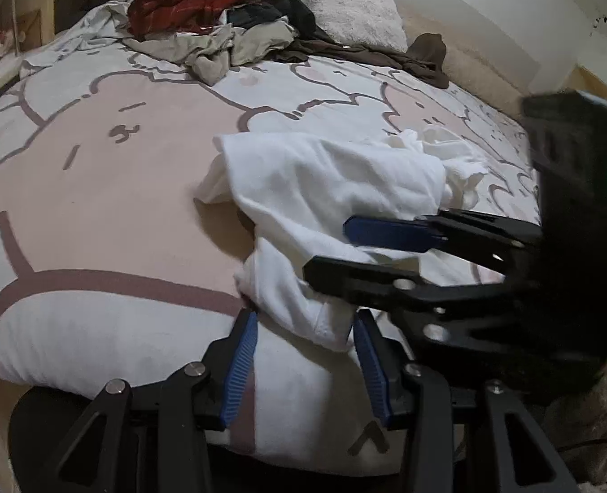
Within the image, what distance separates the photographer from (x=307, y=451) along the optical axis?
10.6 centimetres

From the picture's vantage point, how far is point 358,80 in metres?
0.485

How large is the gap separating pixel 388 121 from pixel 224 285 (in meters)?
0.385

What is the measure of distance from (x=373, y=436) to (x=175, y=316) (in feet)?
0.385

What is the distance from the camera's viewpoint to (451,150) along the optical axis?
0.798 feet

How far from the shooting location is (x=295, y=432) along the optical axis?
0.107 meters

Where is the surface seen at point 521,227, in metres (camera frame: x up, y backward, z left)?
(0.012, -0.136, -0.139)

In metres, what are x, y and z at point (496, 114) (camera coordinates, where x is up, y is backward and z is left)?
(0.542, -0.834, -0.791)

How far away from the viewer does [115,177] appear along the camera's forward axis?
16.4 centimetres

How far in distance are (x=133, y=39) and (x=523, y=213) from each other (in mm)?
782

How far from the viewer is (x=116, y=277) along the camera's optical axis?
0.111 m

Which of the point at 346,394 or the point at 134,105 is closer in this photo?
the point at 346,394

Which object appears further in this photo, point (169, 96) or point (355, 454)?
point (169, 96)

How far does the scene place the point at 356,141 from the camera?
323mm

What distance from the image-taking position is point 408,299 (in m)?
0.097

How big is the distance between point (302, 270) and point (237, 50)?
0.421m

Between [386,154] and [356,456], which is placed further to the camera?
[386,154]

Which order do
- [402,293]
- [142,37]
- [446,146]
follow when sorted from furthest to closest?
[142,37] → [446,146] → [402,293]

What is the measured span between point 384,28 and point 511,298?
93.1 cm

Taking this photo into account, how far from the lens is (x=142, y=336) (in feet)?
0.330

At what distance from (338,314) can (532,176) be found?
0.806 m

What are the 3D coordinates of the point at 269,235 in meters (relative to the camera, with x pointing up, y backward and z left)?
(0.006, -0.139, 0.017)

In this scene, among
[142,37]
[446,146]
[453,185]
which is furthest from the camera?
[142,37]
